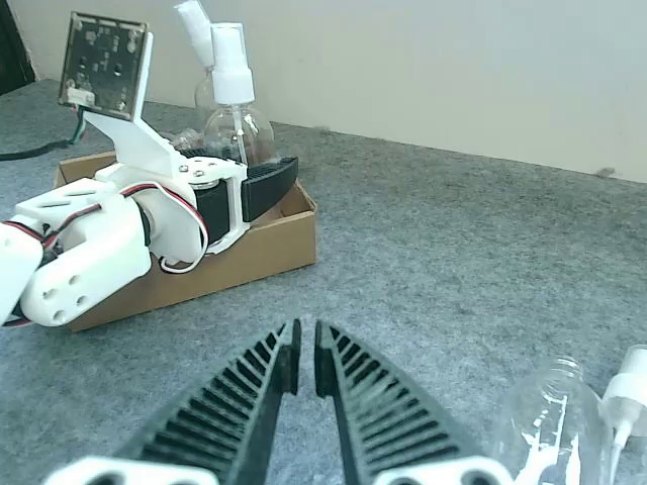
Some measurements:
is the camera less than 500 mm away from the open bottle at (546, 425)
yes
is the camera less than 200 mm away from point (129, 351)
no
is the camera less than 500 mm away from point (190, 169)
yes
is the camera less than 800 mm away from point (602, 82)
yes
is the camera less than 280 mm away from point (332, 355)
yes
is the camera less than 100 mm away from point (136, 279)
no
